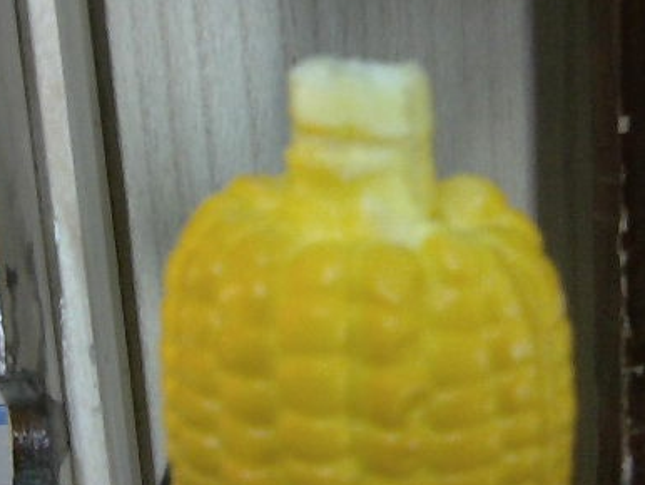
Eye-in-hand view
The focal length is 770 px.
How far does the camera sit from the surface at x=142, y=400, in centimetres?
22.7 cm.
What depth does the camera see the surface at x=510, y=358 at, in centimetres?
Roughly 10.6 cm from the viewpoint.
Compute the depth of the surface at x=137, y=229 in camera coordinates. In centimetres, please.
It's about 22.0 cm away.
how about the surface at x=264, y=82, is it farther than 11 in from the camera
No
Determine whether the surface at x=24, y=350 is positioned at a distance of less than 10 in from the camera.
Yes
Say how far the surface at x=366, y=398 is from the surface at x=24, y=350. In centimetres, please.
Estimated: 9.5 cm.
